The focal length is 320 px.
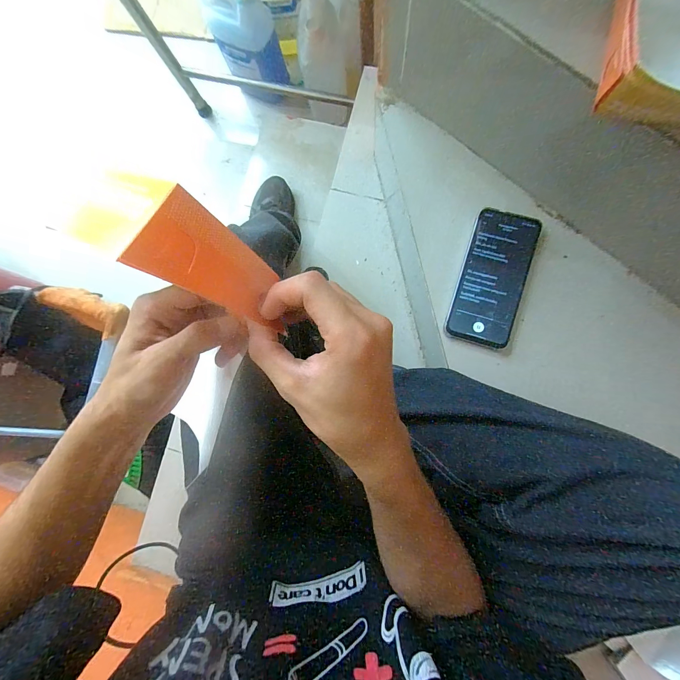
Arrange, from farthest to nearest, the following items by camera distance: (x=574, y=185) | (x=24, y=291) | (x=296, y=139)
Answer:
(x=24, y=291) > (x=296, y=139) > (x=574, y=185)

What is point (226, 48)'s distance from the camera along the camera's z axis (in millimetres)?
1028

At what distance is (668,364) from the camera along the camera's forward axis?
1.261 ft

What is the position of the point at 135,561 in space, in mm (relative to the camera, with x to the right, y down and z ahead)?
(-448, 486, 710)

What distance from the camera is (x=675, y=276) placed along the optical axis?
1.169ft

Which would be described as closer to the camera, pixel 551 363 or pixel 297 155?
pixel 551 363

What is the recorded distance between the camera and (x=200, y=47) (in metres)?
1.18

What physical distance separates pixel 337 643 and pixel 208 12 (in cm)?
143.4

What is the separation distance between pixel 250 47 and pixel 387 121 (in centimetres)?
86.3

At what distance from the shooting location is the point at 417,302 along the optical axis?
557mm

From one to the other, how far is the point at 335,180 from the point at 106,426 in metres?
0.53

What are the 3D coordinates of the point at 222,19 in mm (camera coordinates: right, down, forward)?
(-341, -934, 947)

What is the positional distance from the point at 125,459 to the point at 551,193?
0.52m

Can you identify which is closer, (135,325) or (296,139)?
(135,325)

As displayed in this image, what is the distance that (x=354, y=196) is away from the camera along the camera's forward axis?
585 millimetres

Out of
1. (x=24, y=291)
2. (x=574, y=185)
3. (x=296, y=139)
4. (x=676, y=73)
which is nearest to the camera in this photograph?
(x=676, y=73)

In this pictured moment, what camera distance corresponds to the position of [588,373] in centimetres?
40.1

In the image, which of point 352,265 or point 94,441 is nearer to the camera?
point 94,441

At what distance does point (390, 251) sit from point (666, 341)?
38.5cm

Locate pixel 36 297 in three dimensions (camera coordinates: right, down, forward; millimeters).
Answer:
(-835, -118, 892)

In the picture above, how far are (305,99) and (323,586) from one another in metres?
1.30

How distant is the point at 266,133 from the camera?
792 millimetres

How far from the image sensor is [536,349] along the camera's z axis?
396 mm
